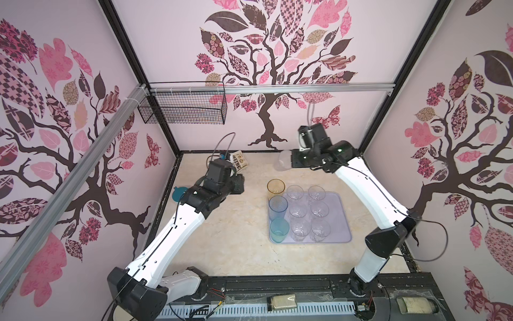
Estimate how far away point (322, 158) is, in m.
0.52
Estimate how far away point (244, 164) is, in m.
1.13
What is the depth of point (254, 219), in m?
0.95
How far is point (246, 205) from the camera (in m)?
1.00
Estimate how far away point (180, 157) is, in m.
1.23
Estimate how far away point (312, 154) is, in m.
0.59
